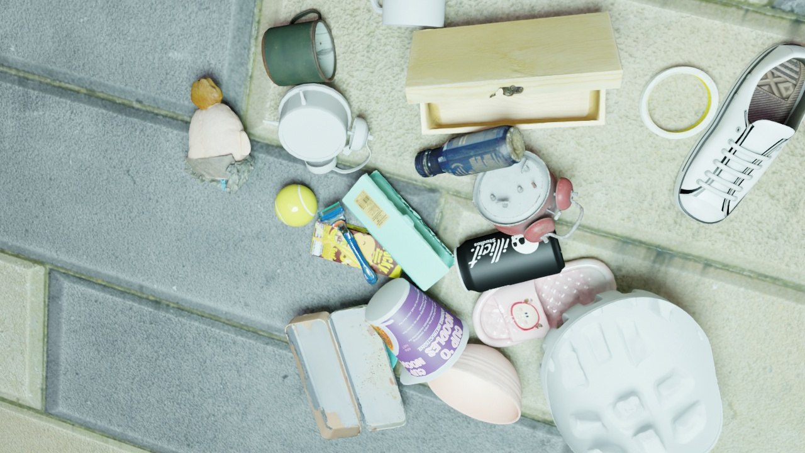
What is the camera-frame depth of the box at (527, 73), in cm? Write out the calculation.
Opposite edges: (405, 86), (621, 66)
True size across the line of sight ≈ 28.1 cm
Apparent size = √((621 - 405)² + (86 - 66)²) = 217 px
Focal length ≈ 580 px
Depth = focal length × true size / apparent size = 580 × 28.1 / 217 = 75.1 cm
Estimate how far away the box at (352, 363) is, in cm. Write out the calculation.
Opposite edges: (316, 312), (357, 435)
True size across the line of sight ≈ 20.6 cm
Apparent size = √((357 - 316)² + (435 - 312)²) = 130 px
Depth = focal length × true size / apparent size = 580 × 20.6 / 130 = 91.9 cm
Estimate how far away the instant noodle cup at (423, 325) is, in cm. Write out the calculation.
Opposite edges: (369, 300), (454, 364)
True size across the line of sight ≈ 15.9 cm
Apparent size = √((454 - 369)² + (364 - 300)²) = 106 px
Depth = focal length × true size / apparent size = 580 × 15.9 / 106 = 87.0 cm
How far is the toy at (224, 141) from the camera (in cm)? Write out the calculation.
Opposite edges: (210, 78), (202, 181)
True size across the line of sight ≈ 15.7 cm
Apparent size = √((210 - 202)² + (181 - 78)²) = 103 px
Depth = focal length × true size / apparent size = 580 × 15.7 / 103 = 88.4 cm
